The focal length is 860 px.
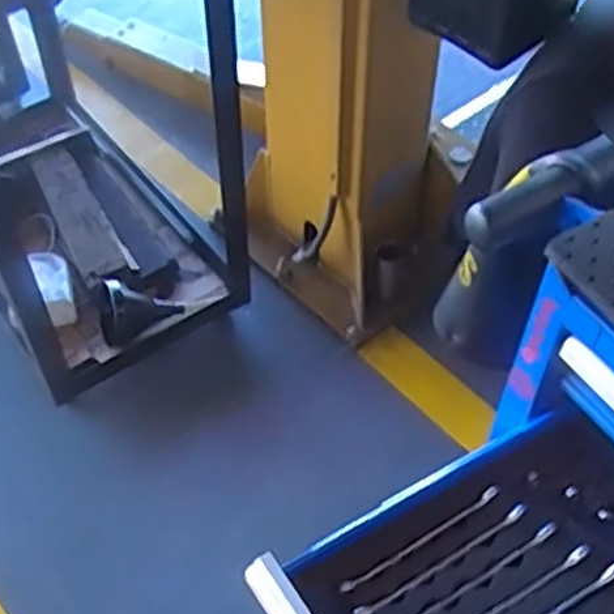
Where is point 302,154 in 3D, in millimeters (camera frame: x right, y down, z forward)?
(-15, -332, 2014)

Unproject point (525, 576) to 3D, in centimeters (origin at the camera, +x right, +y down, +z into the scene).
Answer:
(16.3, 20.2, 62.7)

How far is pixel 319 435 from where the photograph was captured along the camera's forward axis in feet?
5.895

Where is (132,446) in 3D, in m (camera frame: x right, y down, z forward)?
(-0.355, 0.283, 1.697)

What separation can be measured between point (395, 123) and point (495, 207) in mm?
1076

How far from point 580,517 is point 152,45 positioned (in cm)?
234.7

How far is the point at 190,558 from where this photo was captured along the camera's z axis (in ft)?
5.257

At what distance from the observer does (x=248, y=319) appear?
73.46 inches

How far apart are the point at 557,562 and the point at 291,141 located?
1497 millimetres

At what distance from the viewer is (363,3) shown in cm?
153.1

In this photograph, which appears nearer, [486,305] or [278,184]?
[486,305]

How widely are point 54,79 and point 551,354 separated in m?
2.166

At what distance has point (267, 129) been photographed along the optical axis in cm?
201.3

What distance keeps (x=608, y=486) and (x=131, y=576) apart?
1.133 m

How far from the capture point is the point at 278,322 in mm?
1894

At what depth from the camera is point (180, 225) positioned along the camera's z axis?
214.9cm

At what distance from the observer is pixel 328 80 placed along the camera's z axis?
1903 millimetres

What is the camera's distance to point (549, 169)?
73.2 centimetres

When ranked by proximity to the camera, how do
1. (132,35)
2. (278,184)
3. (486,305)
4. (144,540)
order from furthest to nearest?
(132,35), (278,184), (144,540), (486,305)

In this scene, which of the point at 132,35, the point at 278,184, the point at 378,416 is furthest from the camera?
the point at 132,35

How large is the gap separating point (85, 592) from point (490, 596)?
1156 mm

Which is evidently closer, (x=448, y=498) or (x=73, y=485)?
(x=448, y=498)
